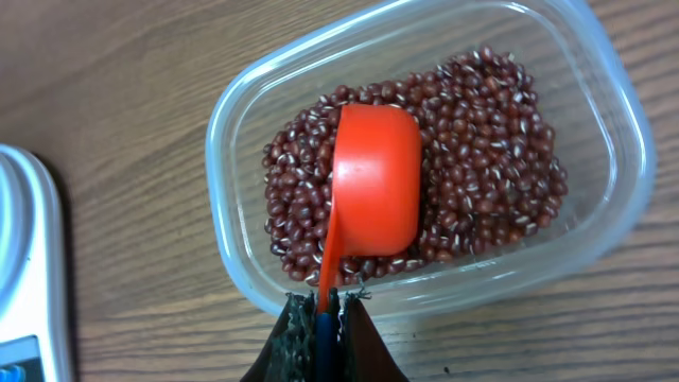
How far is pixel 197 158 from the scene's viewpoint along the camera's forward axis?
0.244 meters

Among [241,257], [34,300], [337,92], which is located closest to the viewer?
[241,257]

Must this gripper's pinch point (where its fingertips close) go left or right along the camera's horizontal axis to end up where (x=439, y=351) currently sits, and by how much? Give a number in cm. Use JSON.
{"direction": "right", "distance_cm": 5.4}

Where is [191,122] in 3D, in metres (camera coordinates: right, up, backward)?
(-0.106, 0.049, -0.251)

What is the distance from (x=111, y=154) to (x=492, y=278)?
0.283 m

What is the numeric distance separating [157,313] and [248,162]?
143 millimetres

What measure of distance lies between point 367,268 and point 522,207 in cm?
7.2

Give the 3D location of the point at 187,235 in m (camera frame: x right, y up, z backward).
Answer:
(-0.103, -0.031, -0.236)

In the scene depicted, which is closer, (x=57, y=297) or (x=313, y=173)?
(x=313, y=173)

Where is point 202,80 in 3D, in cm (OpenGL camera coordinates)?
(-10.0, 8.1, -25.5)

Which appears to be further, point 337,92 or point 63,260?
point 63,260

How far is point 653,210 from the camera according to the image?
0.528 feet

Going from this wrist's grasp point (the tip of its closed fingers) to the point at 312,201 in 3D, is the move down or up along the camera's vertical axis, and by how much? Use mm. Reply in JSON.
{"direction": "up", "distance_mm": 30}

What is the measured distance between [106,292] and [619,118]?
310 mm

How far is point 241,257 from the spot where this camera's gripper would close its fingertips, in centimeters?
6.1

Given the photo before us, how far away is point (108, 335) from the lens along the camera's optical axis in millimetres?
242

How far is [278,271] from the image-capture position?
0.495 ft

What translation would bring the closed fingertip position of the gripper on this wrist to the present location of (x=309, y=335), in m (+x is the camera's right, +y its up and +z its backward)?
(-0.005, 0.005, 0.025)

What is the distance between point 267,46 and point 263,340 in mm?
195

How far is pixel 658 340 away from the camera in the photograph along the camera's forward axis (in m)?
0.153

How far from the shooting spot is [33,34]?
325mm

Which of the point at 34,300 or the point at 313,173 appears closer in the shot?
the point at 313,173

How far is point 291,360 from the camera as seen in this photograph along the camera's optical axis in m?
0.060

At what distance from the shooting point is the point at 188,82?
0.848 ft

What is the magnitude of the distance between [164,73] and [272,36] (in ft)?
0.307

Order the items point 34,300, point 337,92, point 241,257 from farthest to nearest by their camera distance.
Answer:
point 34,300 → point 337,92 → point 241,257

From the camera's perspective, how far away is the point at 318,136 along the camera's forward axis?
16.2 centimetres
